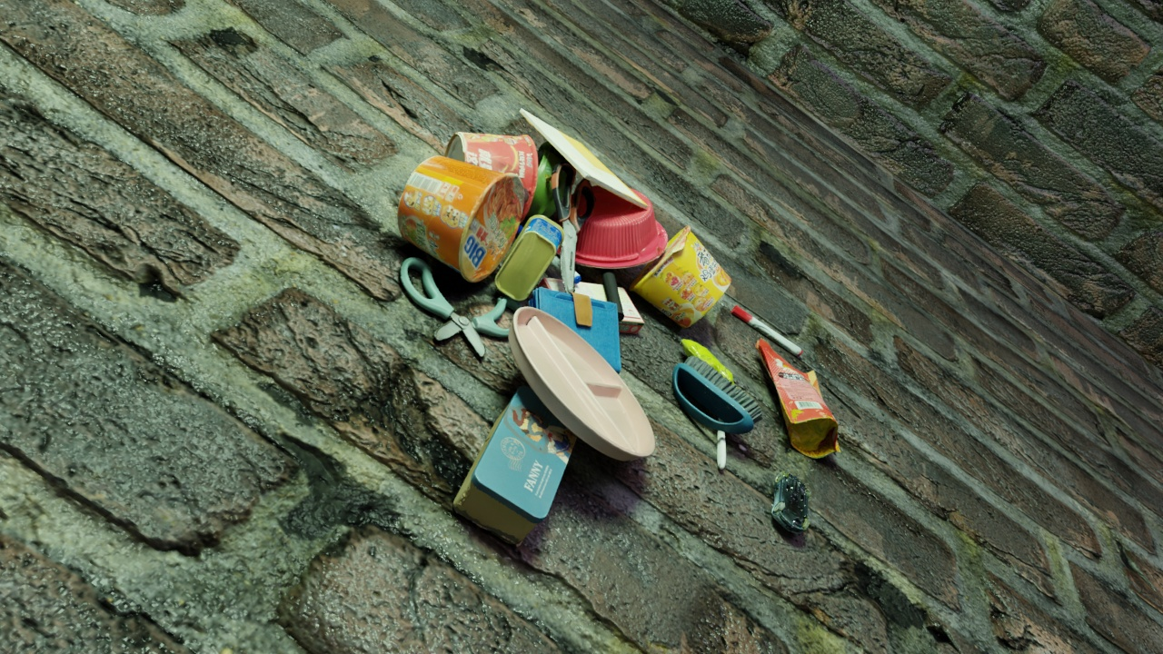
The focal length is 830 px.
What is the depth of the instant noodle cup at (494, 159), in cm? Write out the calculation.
Edges: (452, 135), (532, 199)
True span across the view ≈ 15.0 cm
Apparent span = √((532 − 452)² + (199 − 135)²) = 102 px
Distance = focal length × true span ÷ apparent span = 830 × 15.0 ÷ 102 = 122.1 cm
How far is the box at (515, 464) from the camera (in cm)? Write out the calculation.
Edges: (547, 409), (483, 528)
True span across the view ≈ 14.3 cm
Apparent span = √((547 − 483)² + (528 − 409)²) = 135 px
Distance = focal length × true span ÷ apparent span = 830 × 14.3 ÷ 135 = 87.9 cm
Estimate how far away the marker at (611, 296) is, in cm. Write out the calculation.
Edges: (609, 270), (620, 321)
True span across the view ≈ 7.6 cm
Apparent span = √((620 − 609)² + (321 − 270)²) = 52 px
Distance = focal length × true span ÷ apparent span = 830 × 7.6 ÷ 52 = 121.3 cm
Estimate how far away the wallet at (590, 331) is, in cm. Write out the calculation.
Edges: (531, 294), (621, 364)
True span across the view ≈ 15.2 cm
Apparent span = √((621 − 531)² + (364 − 294)²) = 114 px
Distance = focal length × true span ÷ apparent span = 830 × 15.2 ÷ 114 = 110.7 cm
